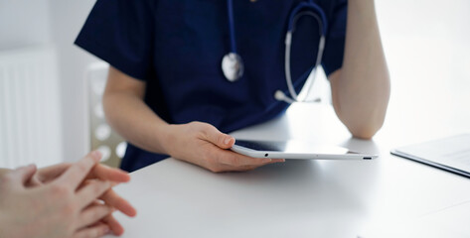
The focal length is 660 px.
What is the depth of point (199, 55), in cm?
116.9
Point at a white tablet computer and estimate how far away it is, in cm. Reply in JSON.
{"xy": [296, 151], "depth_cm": 88.9}
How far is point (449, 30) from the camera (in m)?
1.49
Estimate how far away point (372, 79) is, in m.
1.19
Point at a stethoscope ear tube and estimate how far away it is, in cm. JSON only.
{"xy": [288, 52], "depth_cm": 123.7}
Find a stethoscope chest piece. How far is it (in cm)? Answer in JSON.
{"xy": [233, 66], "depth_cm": 120.0}
